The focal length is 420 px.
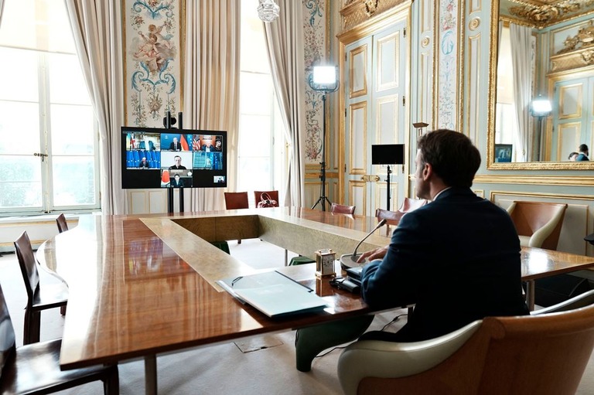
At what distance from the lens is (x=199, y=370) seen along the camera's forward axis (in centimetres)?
220

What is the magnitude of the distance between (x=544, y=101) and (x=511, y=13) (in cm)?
103

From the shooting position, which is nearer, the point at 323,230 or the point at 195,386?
the point at 195,386

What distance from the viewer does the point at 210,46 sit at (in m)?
5.86

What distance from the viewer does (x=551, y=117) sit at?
154 inches

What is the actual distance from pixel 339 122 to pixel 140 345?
6.18 metres

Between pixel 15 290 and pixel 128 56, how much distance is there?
3.32m

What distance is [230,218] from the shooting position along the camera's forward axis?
3.42 meters

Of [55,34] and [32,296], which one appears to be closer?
[32,296]

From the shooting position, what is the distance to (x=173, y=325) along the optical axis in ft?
3.39

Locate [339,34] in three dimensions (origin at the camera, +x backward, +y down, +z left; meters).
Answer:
(-6.66, -2.61, -0.67)

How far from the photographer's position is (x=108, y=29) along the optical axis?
5375 millimetres

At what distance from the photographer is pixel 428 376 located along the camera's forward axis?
3.34 feet

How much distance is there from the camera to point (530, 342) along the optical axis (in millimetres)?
873

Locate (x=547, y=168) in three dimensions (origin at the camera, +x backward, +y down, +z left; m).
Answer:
(-3.91, -0.28, -2.35)

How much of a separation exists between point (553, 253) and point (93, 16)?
5644 millimetres

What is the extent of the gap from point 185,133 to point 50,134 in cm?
226

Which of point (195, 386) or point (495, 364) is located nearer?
point (495, 364)

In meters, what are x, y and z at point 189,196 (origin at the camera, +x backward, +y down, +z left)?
(-5.83, -0.01, 1.50)

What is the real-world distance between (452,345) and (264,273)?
0.75 m

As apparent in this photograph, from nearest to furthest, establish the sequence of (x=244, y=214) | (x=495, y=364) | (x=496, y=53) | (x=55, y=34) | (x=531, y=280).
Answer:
(x=495, y=364) → (x=531, y=280) → (x=244, y=214) → (x=496, y=53) → (x=55, y=34)

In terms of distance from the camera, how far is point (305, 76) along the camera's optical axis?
22.2 feet

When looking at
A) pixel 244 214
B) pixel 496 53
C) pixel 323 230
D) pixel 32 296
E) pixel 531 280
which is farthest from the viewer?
pixel 496 53
